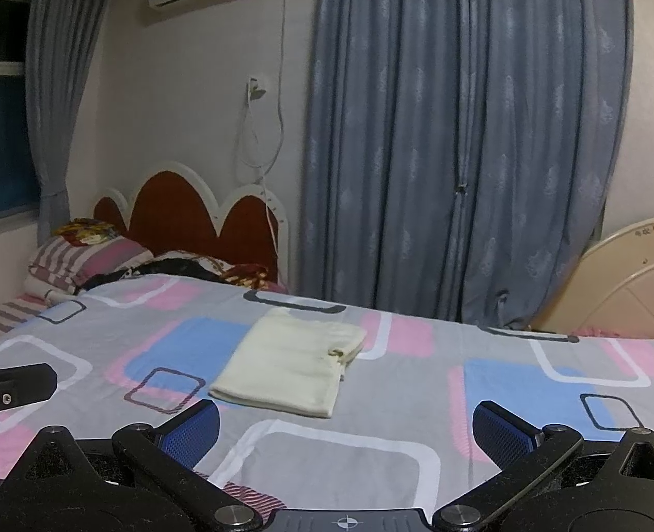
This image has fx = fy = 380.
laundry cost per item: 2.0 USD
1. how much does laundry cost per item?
Laundry costs 2.0 USD per item.
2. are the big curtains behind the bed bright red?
No, the curtains are grey-blue.
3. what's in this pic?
A bedroom with a folded cream cloth on a patterned bedspread, grey-blue curtains behind it and a black gripper in the foreground.
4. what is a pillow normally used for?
resting your head on
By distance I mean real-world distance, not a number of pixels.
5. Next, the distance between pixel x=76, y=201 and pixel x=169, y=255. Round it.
Around 3 feet
